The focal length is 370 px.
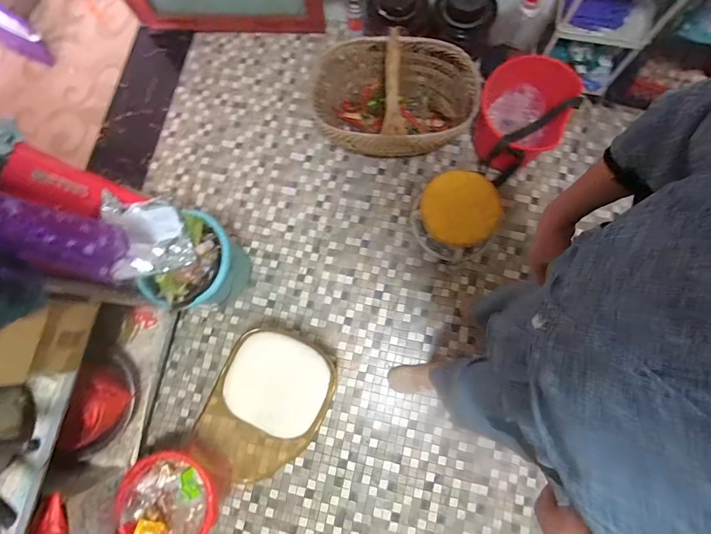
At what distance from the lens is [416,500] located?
1.201 metres

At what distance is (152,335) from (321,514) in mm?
820

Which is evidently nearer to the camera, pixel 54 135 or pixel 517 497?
pixel 517 497

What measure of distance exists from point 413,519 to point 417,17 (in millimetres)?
1607

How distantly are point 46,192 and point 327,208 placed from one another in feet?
2.698

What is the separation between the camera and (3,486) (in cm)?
81.7

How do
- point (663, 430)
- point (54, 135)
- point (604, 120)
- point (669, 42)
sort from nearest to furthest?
point (663, 430), point (669, 42), point (604, 120), point (54, 135)

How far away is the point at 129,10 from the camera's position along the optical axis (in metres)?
1.524

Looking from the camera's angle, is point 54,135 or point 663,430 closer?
point 663,430

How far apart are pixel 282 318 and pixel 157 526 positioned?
2.272ft

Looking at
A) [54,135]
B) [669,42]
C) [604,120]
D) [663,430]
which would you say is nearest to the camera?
[663,430]

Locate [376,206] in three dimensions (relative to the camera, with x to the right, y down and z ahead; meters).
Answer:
(0.079, -0.226, 1.380)

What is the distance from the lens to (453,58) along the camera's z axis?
123.1 cm

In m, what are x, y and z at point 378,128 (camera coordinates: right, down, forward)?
(0.085, -0.524, 1.386)

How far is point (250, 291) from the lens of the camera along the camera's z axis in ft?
4.421

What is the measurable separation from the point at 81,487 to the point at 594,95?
2.047 meters

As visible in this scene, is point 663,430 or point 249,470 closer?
point 663,430

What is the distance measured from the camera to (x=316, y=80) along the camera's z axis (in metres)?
1.432

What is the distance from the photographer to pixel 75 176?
1005 millimetres

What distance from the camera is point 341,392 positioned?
127.8cm

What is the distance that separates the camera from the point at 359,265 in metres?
1.343

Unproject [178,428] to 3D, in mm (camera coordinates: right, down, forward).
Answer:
(-633, 575, 1311)

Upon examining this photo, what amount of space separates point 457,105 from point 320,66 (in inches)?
21.12
